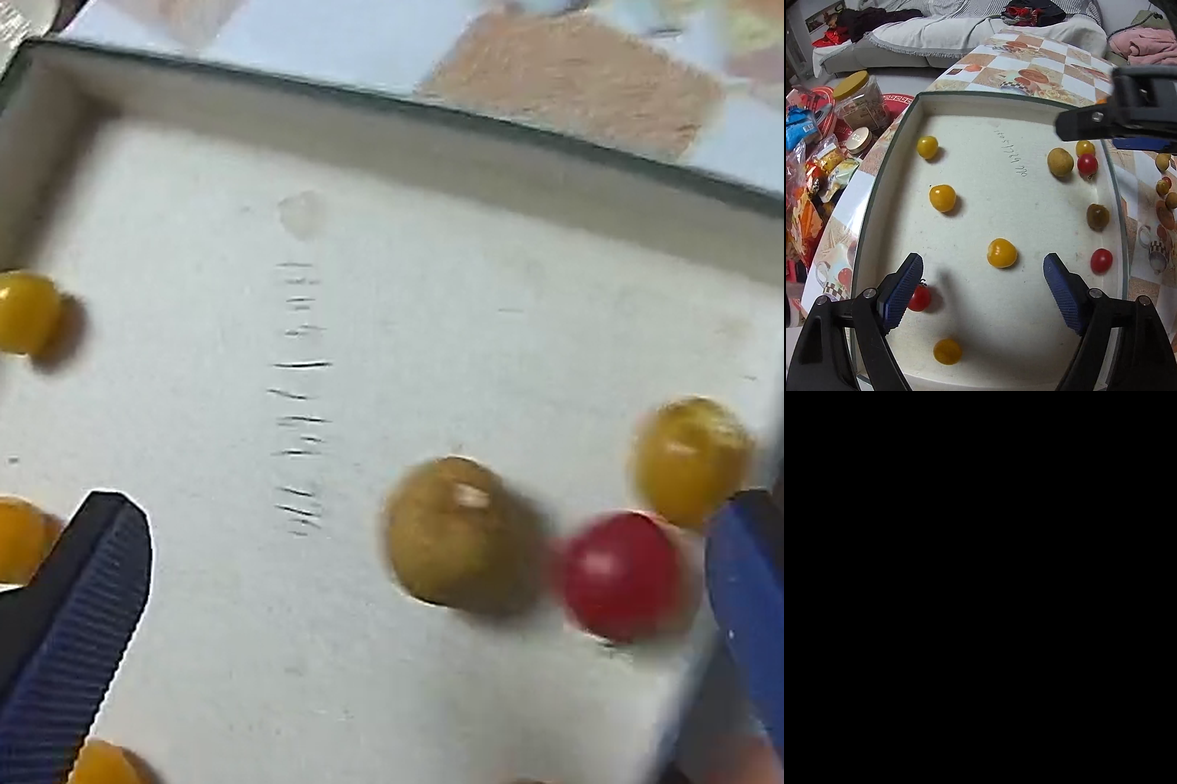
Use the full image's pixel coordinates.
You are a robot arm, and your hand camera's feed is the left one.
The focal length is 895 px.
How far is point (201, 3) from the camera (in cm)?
25.5
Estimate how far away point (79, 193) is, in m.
0.24
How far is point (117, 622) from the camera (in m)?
0.10
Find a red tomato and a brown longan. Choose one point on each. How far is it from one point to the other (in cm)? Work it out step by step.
Red tomato: pixel (623, 572), depth ≈ 14.5 cm
Brown longan: pixel (459, 536), depth ≈ 15.5 cm
Gap in the image plane ≈ 2.8 cm
Depth gap = 15.5 − 14.5 = 1.0 cm
Total distance = √(gap in the image plane² + depth gap²) = √(2.8² + 1.0²) = 3.0 cm
